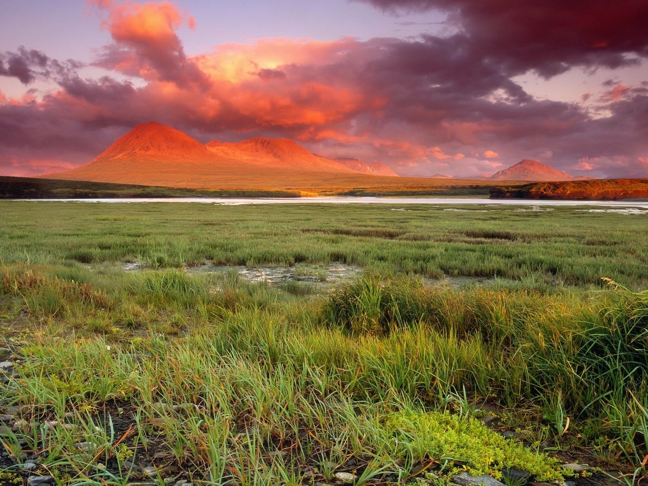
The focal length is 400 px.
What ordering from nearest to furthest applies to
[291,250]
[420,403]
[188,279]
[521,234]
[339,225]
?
[420,403]
[188,279]
[291,250]
[521,234]
[339,225]

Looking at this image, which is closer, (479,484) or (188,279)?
(479,484)

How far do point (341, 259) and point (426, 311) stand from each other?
27.2 ft

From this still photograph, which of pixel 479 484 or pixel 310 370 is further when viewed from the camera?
pixel 310 370

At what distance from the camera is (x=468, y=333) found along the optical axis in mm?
5016

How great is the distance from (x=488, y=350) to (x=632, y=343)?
1.43 meters

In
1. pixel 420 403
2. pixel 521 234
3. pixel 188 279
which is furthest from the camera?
pixel 521 234

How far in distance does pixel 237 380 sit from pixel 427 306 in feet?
11.1

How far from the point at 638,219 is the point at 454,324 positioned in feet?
111

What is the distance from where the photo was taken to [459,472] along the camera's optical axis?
8.48ft

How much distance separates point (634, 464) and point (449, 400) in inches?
50.3

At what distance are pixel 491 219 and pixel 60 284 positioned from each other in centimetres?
3144

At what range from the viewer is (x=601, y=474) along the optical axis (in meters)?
2.60

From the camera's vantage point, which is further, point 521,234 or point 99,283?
point 521,234

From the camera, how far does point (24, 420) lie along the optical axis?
120 inches

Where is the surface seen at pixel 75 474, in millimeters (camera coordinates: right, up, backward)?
(-1653, -1536, -2631)

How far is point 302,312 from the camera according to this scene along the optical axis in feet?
20.6

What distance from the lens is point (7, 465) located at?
267 cm

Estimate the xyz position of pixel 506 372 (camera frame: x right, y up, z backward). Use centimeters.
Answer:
(168, -120, -365)

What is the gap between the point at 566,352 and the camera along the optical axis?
150 inches

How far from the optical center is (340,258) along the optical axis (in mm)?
14188

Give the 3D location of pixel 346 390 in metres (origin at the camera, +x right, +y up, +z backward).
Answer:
(0.20, -1.31, -3.51)

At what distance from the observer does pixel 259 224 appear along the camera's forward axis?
1067 inches
